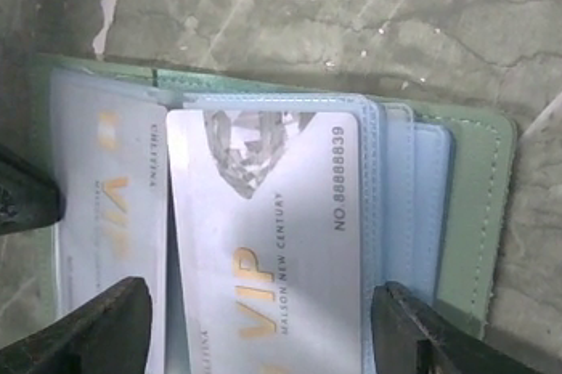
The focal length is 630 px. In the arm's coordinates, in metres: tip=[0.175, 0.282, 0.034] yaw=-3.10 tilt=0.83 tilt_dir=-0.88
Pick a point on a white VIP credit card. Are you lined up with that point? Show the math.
White VIP credit card: pixel (267, 182)
Going straight down, the gripper lands at: (299, 274)
Error right in the image ≈ -0.008 m
Error up in the image ≈ 0.022 m
Image right, in the arm's axes = (cos(yaw), sin(yaw)) = (cos(-3.10), sin(-3.10)) = (-0.999, -0.042)
Image up, in the arm's axes = (-sin(yaw), cos(yaw)) = (0.042, -0.999)
Move = error right × image right + error up × image up = -0.008 × (-0.999, -0.042) + 0.022 × (0.042, -0.999) = (0.009, -0.022) m
Goal = tip + move = (0.175, 0.282) + (0.009, -0.022) = (0.184, 0.260) m
Distance to move = √(0.009² + (-0.022)²) = 0.024 m
Lined up (within 0.02 m)? 0.024 ≥ 0.02, so no
